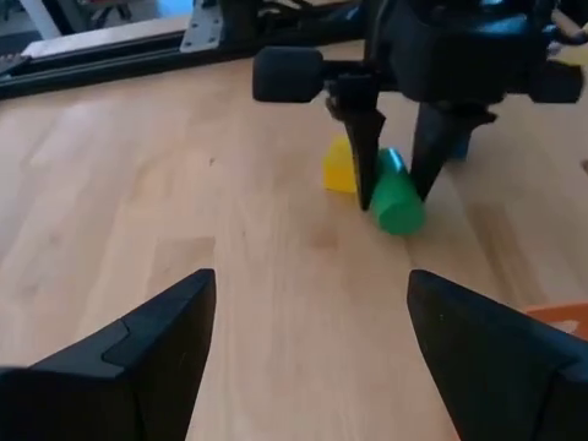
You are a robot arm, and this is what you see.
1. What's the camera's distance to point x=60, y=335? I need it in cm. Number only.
26.6
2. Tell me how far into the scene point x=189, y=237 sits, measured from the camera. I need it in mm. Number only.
311
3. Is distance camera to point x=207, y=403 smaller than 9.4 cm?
No.
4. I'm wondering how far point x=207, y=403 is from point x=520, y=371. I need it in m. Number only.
0.198
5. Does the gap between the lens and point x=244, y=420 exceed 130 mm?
Yes.
